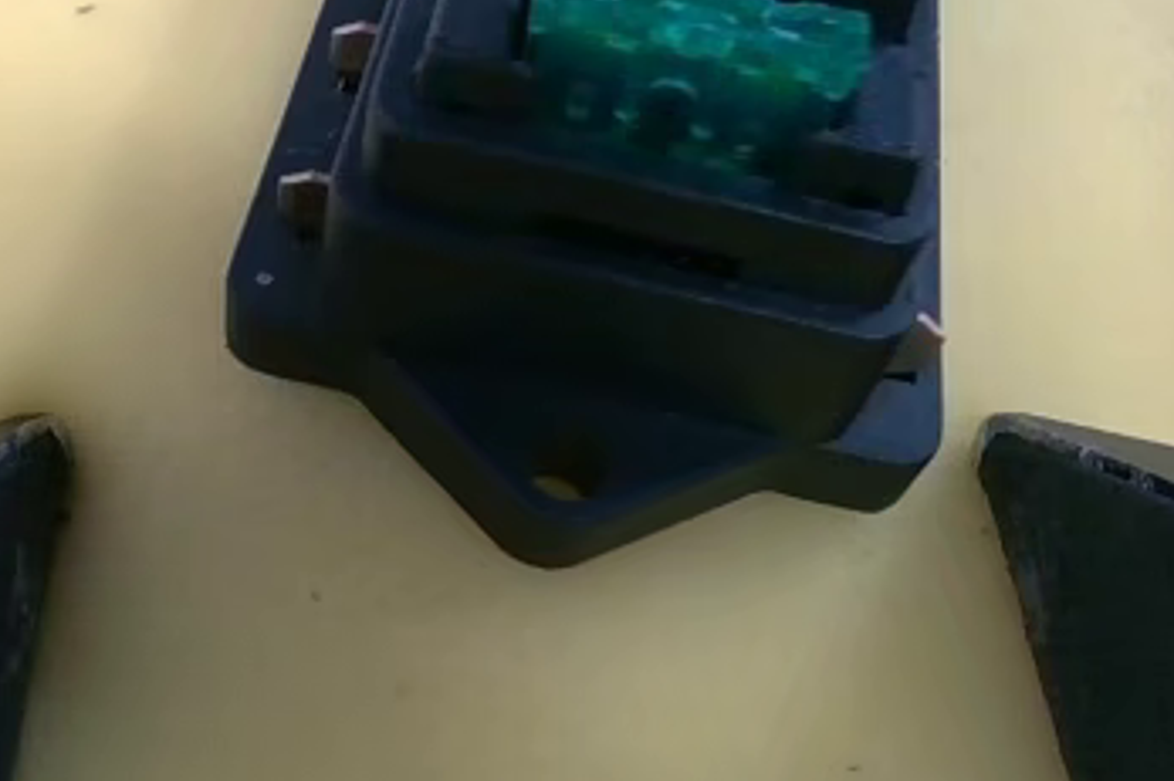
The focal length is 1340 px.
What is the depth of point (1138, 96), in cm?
12.7
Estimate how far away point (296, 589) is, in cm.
9.7
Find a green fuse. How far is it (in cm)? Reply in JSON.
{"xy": [685, 69], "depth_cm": 8.4}
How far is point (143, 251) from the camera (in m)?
0.112
